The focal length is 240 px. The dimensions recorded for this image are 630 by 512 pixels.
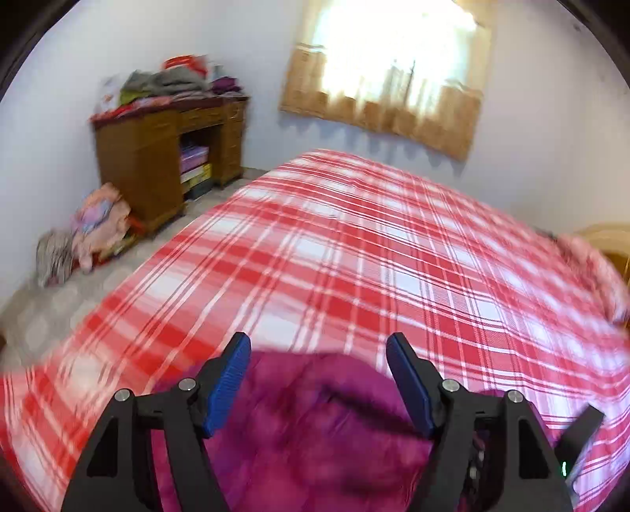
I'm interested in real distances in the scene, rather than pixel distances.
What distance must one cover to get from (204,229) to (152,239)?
113.6cm

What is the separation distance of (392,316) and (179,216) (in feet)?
5.107

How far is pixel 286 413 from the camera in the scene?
164mm

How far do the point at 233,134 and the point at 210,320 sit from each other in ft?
6.060

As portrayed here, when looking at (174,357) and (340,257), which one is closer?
(174,357)

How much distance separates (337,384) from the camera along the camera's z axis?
186 millimetres

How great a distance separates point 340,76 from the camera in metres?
1.312

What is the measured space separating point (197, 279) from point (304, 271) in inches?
5.70

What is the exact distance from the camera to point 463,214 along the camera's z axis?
680mm

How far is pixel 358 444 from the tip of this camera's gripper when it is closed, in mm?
116

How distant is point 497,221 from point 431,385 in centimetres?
97.7

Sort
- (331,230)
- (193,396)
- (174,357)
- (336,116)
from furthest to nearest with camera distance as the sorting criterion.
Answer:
(336,116) → (331,230) → (174,357) → (193,396)

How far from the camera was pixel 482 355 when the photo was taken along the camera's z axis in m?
0.266

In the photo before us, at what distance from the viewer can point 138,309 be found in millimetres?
233

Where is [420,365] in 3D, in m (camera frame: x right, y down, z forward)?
(0.040, 0.037, 0.084)

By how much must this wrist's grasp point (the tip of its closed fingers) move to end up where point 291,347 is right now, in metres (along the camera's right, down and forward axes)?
(-0.025, 0.043, 0.108)

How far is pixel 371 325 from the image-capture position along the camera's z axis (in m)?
0.280

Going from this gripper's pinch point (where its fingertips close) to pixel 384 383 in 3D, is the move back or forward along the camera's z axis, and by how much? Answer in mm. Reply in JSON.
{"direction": "forward", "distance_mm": 57}

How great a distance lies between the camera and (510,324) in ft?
1.036

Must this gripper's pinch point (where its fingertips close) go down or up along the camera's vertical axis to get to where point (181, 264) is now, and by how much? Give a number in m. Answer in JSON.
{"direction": "up", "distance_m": 0.044}

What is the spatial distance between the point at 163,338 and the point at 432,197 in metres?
0.819

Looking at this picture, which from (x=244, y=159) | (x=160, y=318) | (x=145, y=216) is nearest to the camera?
(x=160, y=318)

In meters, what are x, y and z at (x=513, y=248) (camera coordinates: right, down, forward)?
(0.621, -0.072, 0.578)

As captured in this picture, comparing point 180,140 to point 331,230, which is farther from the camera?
point 180,140

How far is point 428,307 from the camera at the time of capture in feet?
1.058

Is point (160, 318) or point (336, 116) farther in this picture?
point (336, 116)

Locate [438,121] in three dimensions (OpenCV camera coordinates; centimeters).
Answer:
(86.3, -106.6, 132.8)
